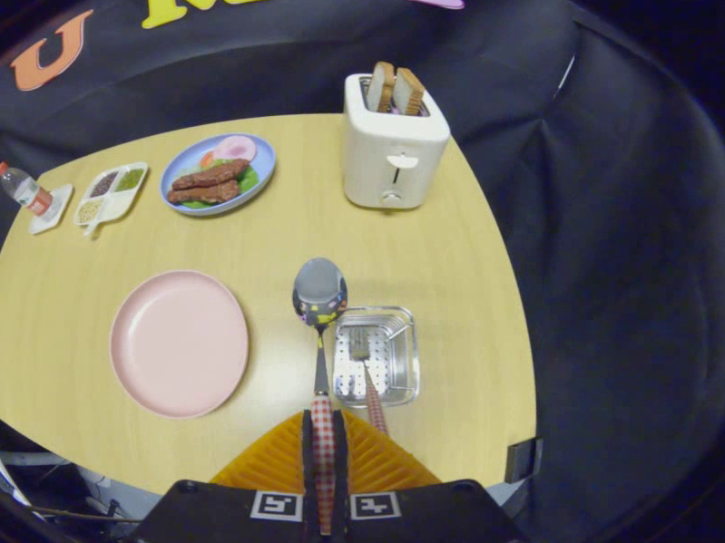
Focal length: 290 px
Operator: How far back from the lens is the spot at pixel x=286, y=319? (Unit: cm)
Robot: 35.0 centimeters.
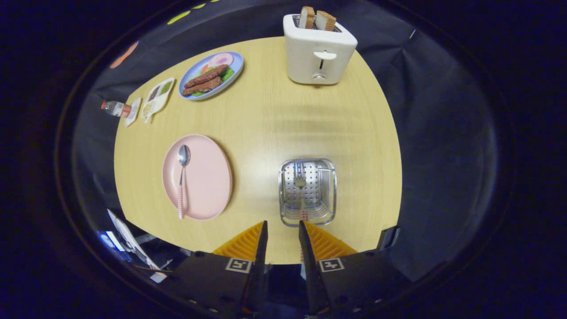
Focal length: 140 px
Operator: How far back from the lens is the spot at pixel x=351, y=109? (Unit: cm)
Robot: 29.1 centimeters.
